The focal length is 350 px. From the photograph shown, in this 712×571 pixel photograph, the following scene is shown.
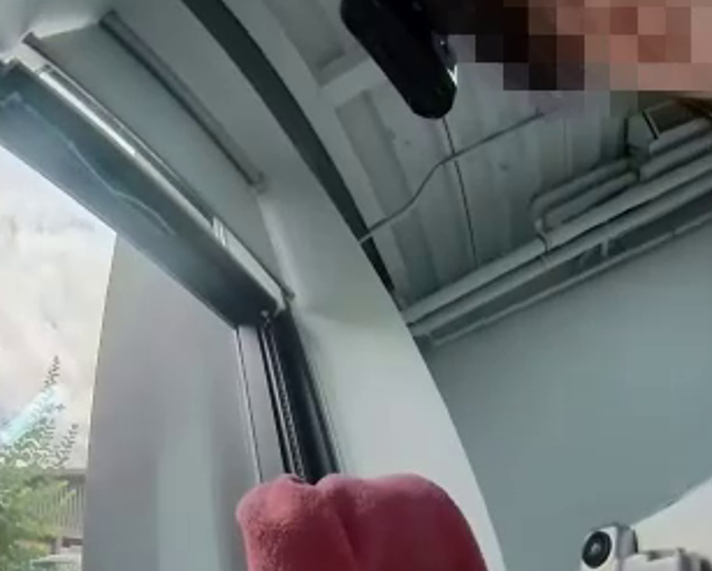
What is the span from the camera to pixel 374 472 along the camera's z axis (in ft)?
1.877

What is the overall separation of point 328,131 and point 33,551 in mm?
2741

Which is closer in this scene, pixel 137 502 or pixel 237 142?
pixel 137 502

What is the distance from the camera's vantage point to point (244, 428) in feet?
2.184

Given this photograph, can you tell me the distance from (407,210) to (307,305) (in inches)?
47.45

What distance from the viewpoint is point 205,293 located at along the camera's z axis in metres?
0.721

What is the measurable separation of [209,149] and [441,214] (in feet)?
4.876

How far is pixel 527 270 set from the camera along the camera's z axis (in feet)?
6.936

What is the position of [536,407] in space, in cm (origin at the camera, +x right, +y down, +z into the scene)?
(103.0, 59.7, 190.5)

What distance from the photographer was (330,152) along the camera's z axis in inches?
59.10

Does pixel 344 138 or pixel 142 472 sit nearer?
pixel 142 472

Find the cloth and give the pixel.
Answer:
(365, 530)

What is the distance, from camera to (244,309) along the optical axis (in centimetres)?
77.5

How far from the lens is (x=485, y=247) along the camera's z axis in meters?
2.494

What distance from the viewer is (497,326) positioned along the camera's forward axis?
229.3 cm

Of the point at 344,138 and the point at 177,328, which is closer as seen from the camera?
the point at 177,328

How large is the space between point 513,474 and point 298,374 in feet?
5.173

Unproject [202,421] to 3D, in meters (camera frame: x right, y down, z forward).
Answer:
(-0.356, 0.316, 0.735)
